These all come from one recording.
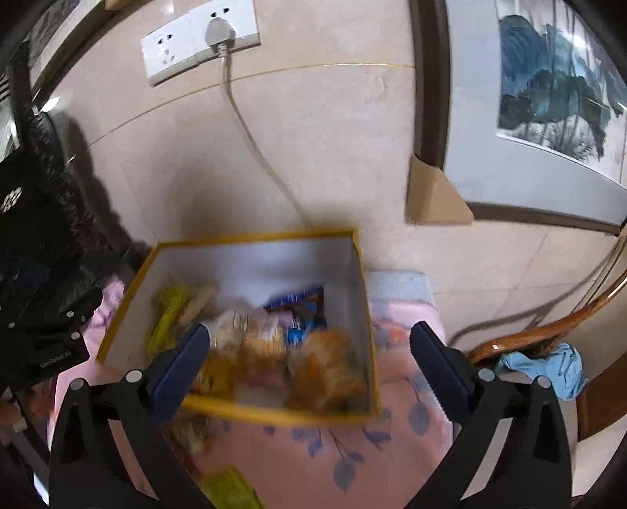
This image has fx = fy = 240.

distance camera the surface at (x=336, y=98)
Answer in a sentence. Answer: The camera sees the surface at (x=336, y=98) at a depth of 236 millimeters.
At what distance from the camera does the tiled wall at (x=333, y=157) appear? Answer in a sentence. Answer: The tiled wall at (x=333, y=157) appears at a camera distance of 289 millimeters.
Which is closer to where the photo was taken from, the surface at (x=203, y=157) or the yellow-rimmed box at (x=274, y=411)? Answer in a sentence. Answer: In the depth comparison of the surface at (x=203, y=157) and the yellow-rimmed box at (x=274, y=411), the closer one is the yellow-rimmed box at (x=274, y=411).
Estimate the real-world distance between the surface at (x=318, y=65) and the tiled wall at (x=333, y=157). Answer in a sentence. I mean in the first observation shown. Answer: Measured point to point, the surface at (x=318, y=65) and the tiled wall at (x=333, y=157) are 122 millimeters apart.
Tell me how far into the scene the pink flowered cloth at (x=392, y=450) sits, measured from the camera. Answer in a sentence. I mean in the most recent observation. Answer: The range from the camera to the pink flowered cloth at (x=392, y=450) is 199 millimeters.
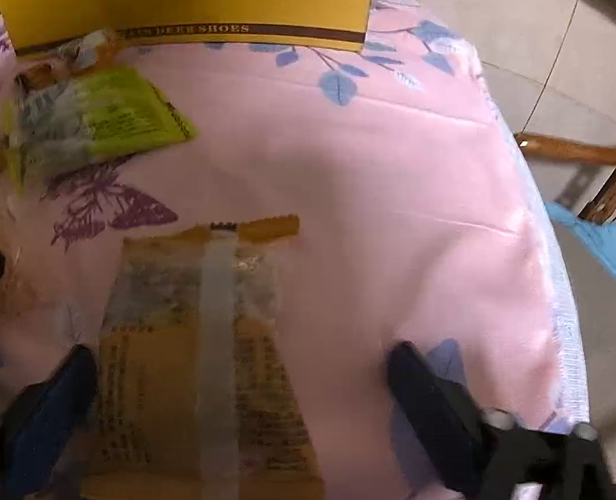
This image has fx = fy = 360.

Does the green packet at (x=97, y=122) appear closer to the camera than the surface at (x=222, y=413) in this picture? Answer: no
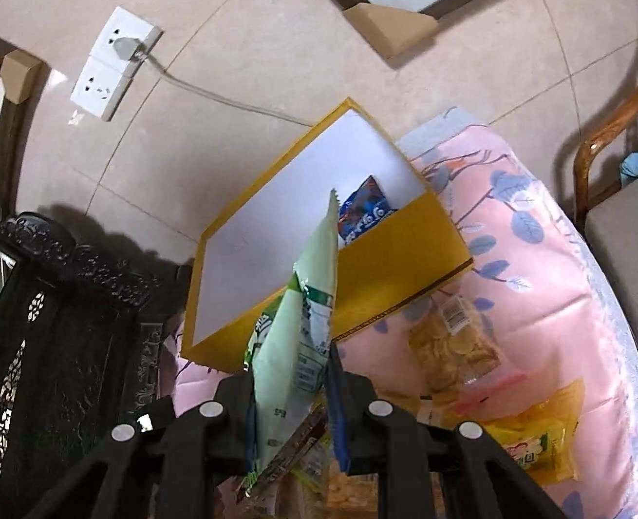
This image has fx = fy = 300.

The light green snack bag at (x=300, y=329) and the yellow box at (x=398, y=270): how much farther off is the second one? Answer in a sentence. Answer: How much farther the yellow box at (x=398, y=270) is than the light green snack bag at (x=300, y=329) from the camera: 153 millimeters.
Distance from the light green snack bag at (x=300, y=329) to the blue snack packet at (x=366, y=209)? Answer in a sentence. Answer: The light green snack bag at (x=300, y=329) lies at a distance from the blue snack packet at (x=366, y=209) of about 277 millimeters.
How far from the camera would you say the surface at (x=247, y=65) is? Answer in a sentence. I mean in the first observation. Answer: The camera's distance to the surface at (x=247, y=65) comes out to 211 millimeters.
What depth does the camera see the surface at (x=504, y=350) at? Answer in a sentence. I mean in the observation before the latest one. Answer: In camera coordinates, the surface at (x=504, y=350) has a depth of 123 millimeters.
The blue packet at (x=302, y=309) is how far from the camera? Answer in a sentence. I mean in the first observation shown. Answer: By my estimate, the blue packet at (x=302, y=309) is 328 millimeters from the camera.
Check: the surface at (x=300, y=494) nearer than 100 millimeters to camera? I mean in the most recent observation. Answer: no
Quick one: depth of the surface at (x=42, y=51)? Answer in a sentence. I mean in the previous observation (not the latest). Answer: The estimated depth of the surface at (x=42, y=51) from the camera is 222 millimeters.
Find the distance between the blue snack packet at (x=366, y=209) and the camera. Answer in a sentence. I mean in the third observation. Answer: Looking through the camera, the blue snack packet at (x=366, y=209) is about 353 millimeters away.
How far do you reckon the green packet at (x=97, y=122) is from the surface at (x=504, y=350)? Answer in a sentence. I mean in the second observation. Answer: The actual distance between the green packet at (x=97, y=122) and the surface at (x=504, y=350) is close to 210 millimeters.
